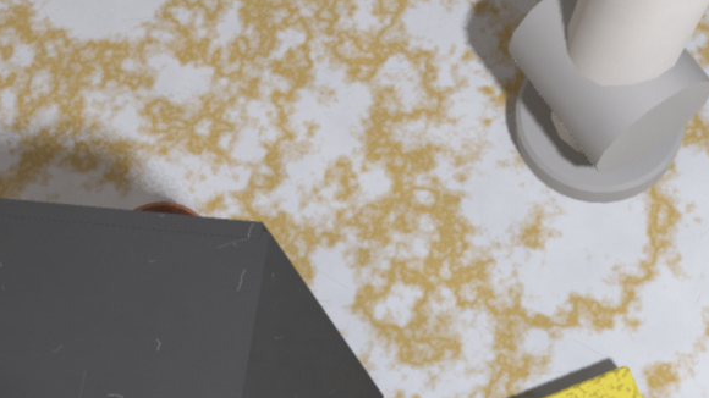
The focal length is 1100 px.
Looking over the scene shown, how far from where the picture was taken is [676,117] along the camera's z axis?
803mm

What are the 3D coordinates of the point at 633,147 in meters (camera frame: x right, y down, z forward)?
(0.207, -0.038, 0.805)

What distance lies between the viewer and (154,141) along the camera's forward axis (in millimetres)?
968

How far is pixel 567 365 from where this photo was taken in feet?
2.822

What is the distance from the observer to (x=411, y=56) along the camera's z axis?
96.2cm

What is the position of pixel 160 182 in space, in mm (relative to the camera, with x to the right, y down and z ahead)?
(-165, -14, 954)

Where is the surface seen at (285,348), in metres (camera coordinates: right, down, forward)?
(-0.031, 0.067, 0.501)

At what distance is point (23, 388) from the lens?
44.4cm

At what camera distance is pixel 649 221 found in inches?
34.96

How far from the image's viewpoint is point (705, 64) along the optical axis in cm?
92.5

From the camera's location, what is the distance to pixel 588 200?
0.892 metres

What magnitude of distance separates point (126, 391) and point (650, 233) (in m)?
0.556

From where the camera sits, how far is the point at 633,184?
86.6 cm
